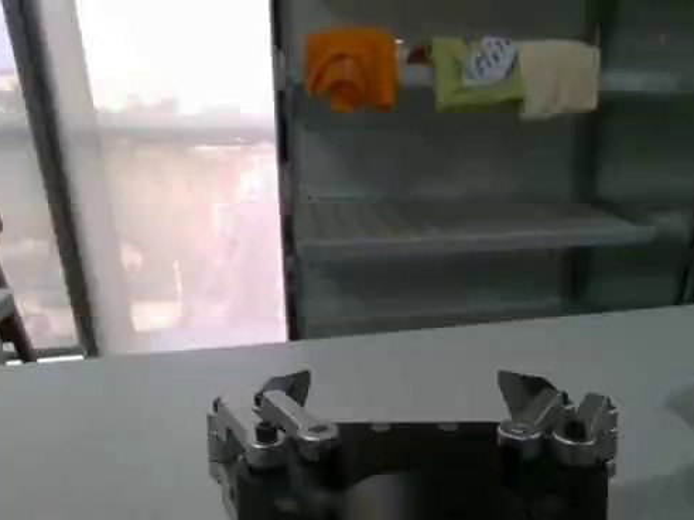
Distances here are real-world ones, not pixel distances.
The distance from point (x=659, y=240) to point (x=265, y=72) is 1.2 meters.
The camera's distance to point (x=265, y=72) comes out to 1.5 meters.
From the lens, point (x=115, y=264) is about 1.6 meters away.
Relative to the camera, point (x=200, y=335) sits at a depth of 1.7 meters.
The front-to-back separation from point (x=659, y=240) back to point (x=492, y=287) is 0.4 meters.
